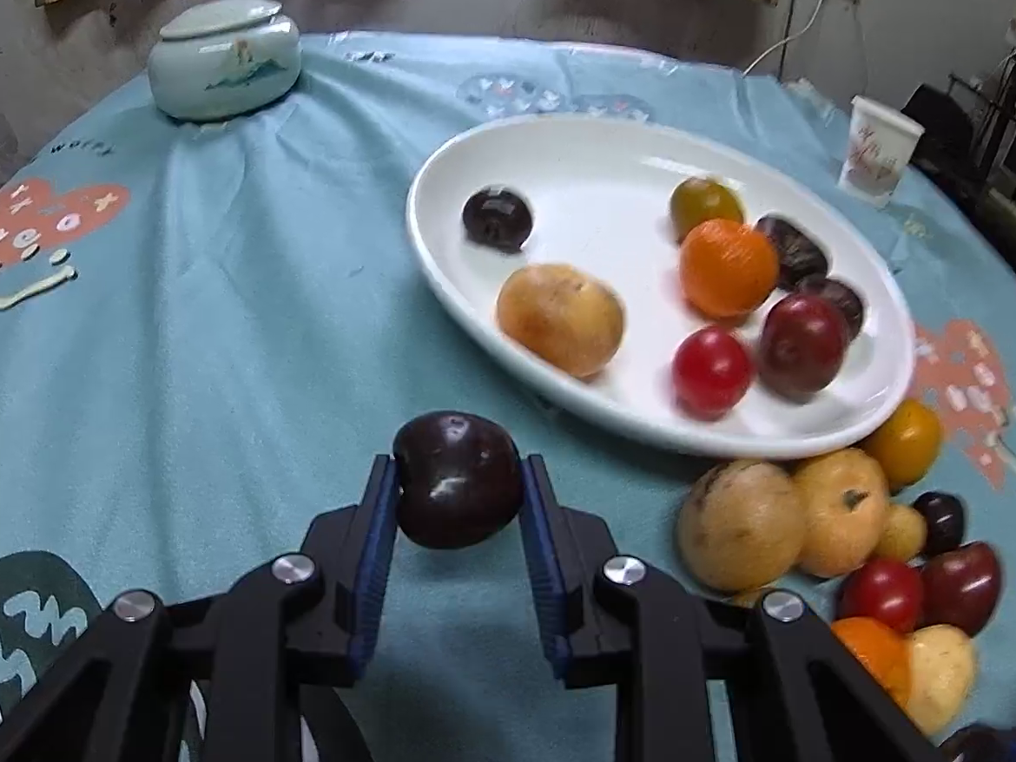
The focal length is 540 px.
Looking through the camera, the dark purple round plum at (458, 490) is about 10.7 cm away.
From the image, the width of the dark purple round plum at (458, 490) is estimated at 2.7 cm.
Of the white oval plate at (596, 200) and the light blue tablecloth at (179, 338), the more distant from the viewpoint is the white oval plate.
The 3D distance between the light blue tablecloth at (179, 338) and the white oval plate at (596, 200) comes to 23.1 cm.
